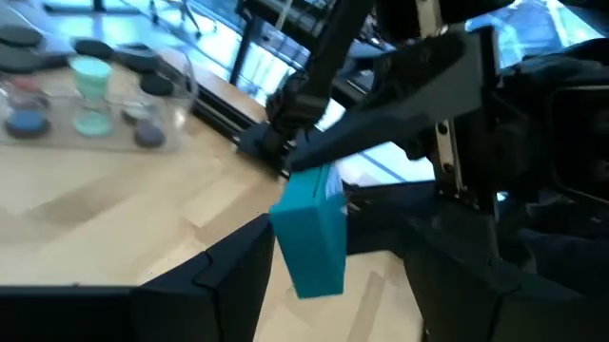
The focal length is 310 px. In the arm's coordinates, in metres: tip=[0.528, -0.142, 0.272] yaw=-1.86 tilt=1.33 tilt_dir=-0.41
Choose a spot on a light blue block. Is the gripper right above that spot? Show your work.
Light blue block: at (309, 212)
Going straight down, the gripper lands at: (335, 227)
Gap right in the image ≈ -0.016 m
Gap up in the image ≈ -0.010 m, after correcting for the viewing angle (in raw pixels, the point is above the landing spot)
Image right, in the arm's axes = (cos(yaw), sin(yaw)) = (cos(-1.86), sin(-1.86)) = (-0.285, -0.958)
Image up, in the arm's axes = (-sin(yaw), cos(yaw)) = (0.958, -0.285)
Move = gap right × image right + gap up × image up = -0.016 × (-0.285, -0.958) + (-0.010) × (0.958, -0.285) = (-0.005, 0.018) m
Target = tip + move = (0.528, -0.142) + (-0.005, 0.018) = (0.523, -0.124) m
Distance to move = √((-0.005)² + 0.018²) = 0.019 m
Lined up (within 0.02 m)? 0.019 < 0.02, so yes
